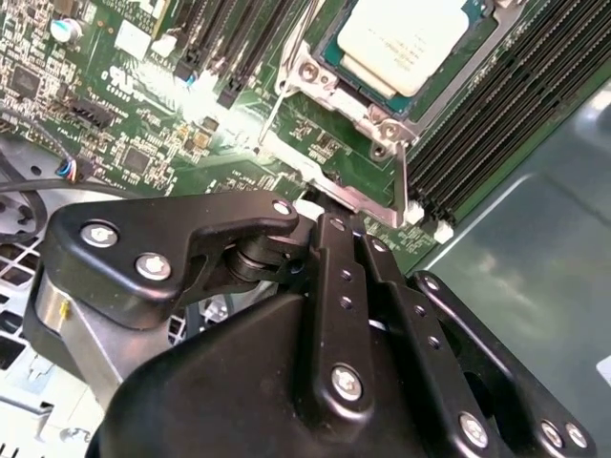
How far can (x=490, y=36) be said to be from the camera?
161 millimetres

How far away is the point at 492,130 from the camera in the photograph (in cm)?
18.2

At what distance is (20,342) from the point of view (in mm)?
180

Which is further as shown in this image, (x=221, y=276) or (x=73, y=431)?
(x=73, y=431)

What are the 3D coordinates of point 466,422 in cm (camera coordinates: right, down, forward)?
(2.9, 3.5, 6.6)

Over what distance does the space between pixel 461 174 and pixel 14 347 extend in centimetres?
23.3

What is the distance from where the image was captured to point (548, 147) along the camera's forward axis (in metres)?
0.183

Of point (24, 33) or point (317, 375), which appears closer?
point (317, 375)

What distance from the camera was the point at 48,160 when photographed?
209 mm

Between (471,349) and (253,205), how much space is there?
0.241 ft

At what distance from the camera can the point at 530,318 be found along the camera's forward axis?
0.147m

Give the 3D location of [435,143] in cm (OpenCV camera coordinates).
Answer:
(6.4, -4.0, 18.4)

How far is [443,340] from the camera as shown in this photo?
0.089 meters

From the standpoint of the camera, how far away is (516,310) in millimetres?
154

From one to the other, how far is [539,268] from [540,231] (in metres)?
0.019

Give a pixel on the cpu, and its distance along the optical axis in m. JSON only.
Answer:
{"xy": [401, 43], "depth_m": 0.157}

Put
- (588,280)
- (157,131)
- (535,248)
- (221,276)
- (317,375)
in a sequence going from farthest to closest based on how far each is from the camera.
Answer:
1. (157,131)
2. (535,248)
3. (588,280)
4. (221,276)
5. (317,375)

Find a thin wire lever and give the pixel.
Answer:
(272, 114)
